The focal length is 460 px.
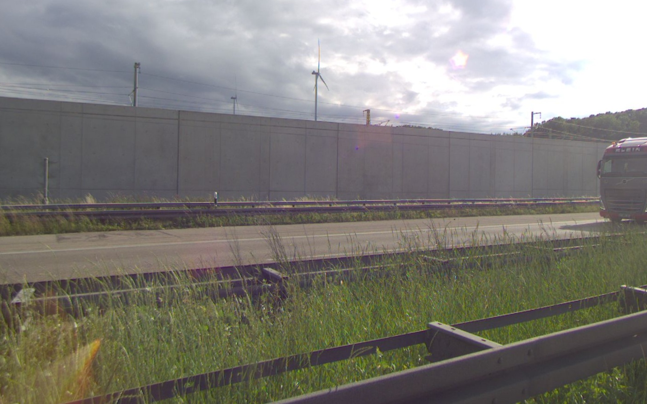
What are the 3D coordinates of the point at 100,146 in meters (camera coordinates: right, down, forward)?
(-10.83, -2.60, 21.76)

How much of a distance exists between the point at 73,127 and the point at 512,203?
24998 millimetres

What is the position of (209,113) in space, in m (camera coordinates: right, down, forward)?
(-6.24, -4.66, 24.50)

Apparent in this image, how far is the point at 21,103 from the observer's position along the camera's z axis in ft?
65.6

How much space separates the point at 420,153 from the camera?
3276 centimetres

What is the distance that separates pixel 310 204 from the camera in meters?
21.1

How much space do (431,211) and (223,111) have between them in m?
12.6

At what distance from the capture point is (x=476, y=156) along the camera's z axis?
35950mm

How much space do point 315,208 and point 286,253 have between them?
11433mm

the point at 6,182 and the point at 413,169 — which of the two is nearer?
the point at 6,182

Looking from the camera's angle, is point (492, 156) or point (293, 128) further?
point (492, 156)

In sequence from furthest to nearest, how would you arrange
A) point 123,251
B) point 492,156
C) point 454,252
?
point 492,156
point 123,251
point 454,252

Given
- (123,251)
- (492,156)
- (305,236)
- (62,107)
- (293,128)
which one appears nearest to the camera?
(123,251)

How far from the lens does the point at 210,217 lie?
18.5 m

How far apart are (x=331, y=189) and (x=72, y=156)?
574 inches

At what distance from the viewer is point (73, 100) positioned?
830 inches

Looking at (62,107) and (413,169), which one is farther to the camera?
(413,169)

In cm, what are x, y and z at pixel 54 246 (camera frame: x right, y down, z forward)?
(-635, 102, 1068)

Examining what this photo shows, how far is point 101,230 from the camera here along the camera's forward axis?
1510 cm

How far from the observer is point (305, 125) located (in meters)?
27.7

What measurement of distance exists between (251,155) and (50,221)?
1206cm

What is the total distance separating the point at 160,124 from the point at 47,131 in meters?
5.06

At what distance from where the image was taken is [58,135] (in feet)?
68.3
